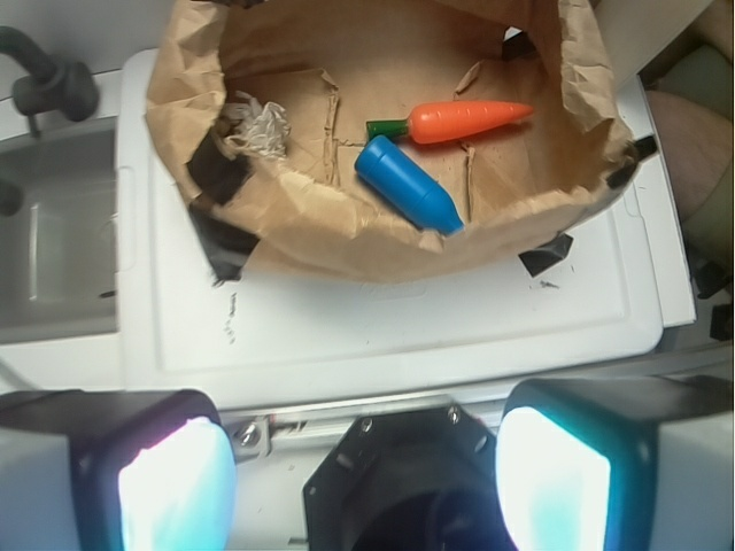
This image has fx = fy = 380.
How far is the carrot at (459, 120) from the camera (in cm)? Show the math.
Actual size ≈ 12.3 cm
Edges: (367, 128), (530, 114)
Size in the image = √((530 − 367)² + (128 − 114)²) = 164 px
Depth = focal length × actual size / size in the image = 380 × 12.3 / 164 = 28.5 cm
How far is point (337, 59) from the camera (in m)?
0.29
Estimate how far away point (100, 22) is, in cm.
27.2
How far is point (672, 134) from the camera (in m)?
0.37
